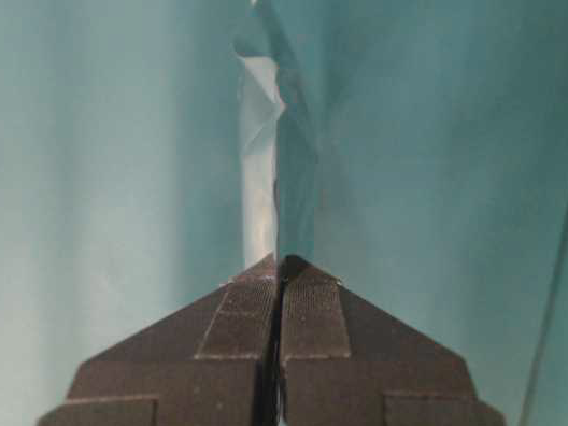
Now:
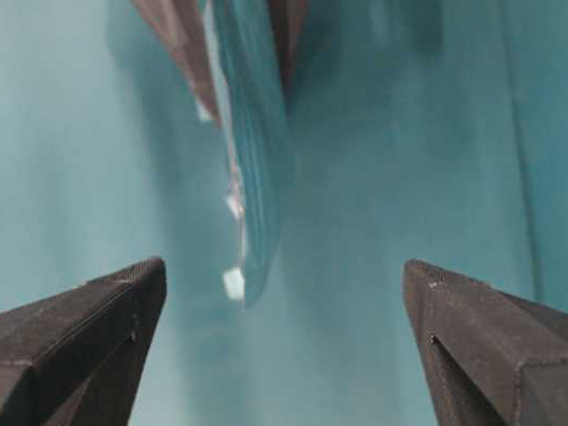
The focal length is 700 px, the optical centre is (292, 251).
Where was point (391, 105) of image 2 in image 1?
[444, 171]
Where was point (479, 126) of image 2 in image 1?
[528, 208]
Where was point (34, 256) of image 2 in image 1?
[35, 249]
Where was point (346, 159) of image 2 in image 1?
[382, 215]
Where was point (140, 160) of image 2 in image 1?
[163, 176]
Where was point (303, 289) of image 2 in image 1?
hidden
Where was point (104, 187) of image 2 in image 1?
[120, 196]
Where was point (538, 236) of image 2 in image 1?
[547, 319]
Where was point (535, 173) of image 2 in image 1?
[566, 263]
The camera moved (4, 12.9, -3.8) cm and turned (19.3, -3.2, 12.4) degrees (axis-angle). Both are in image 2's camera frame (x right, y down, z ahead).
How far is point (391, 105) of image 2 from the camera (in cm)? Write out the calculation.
Match in image 1: (444, 171)
Lens distortion: small
With the camera's turn undone = (444, 171) rotated by (-19.3, 3.2, -12.4) degrees = (492, 372)
Disparity in y = 372 - 105 = 267 px
Pixels from centre = 372 - 251 = 121 px
Depth = (focal length * move down - pixels from centre * move ahead) / disparity = (700 * 12.9 - 121 * (-3.8)) / 267 = (9030 - (-459.8)) / 267 = 9489.8 / 267 = 35.5 cm
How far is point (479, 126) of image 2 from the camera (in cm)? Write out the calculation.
Match in image 1: (528, 208)
Lens distortion: small
With the camera's turn undone = (528, 208) rotated by (-19.3, 3.2, -12.4) degrees = (590, 391)
Disparity in y = 391 - 126 = 265 px
Pixels from centre = 391 - 251 = 140 px
Depth = (focal length * move down - pixels from centre * move ahead) / disparity = (700 * 12.9 - 140 * (-3.8)) / 265 = (9030 - (-532)) / 265 = 9562 / 265 = 36.1 cm
